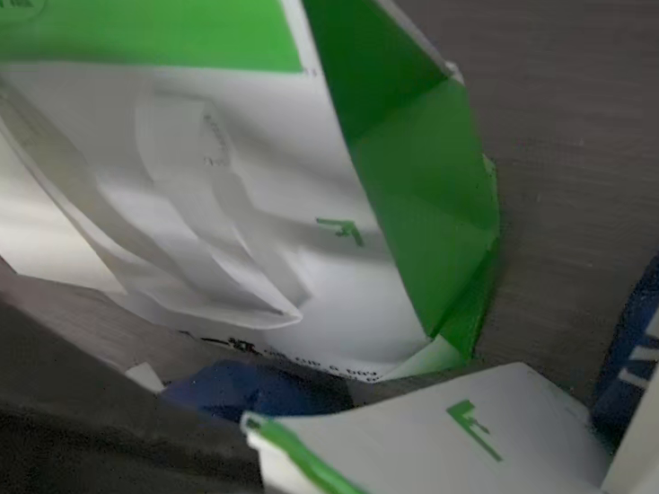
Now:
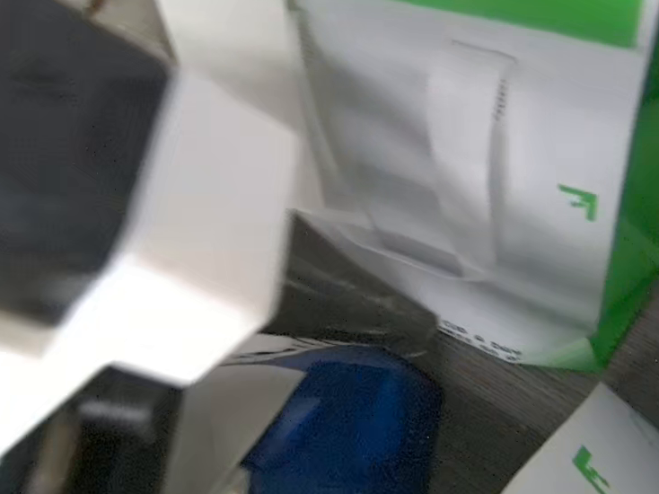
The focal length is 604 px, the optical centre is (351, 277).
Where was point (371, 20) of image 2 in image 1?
[58, 87]
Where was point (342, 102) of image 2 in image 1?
[77, 176]
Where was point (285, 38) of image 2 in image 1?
out of view
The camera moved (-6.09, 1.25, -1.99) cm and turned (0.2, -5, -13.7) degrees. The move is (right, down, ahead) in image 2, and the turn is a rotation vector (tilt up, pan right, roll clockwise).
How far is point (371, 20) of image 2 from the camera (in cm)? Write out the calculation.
Same point in image 1: (58, 87)
Lens distortion: small, but non-square pixels can throw off triangulation
Depth ≈ 20.0 cm
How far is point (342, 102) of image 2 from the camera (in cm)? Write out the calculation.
Same point in image 1: (77, 176)
Lens distortion: small, but non-square pixels can throw off triangulation
Depth ≈ 23.1 cm
